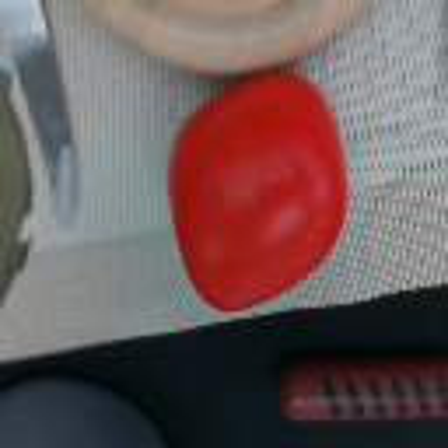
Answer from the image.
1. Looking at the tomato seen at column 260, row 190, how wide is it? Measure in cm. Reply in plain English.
The breadth of the tomato seen at column 260, row 190 is about 5.4 centimeters.
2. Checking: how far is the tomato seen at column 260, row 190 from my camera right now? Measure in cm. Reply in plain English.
The depth of the tomato seen at column 260, row 190 is 12.3 centimeters.
